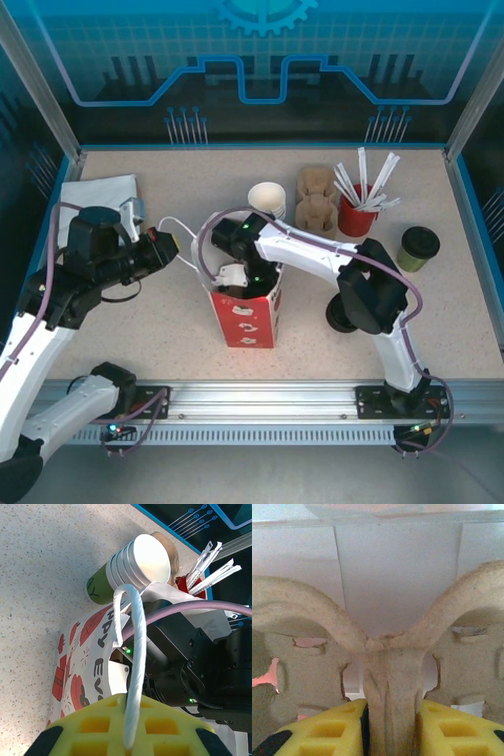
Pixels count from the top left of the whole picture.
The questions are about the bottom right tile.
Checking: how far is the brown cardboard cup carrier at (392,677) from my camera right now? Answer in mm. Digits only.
60
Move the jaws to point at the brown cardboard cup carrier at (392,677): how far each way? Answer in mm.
right 0 and up 34
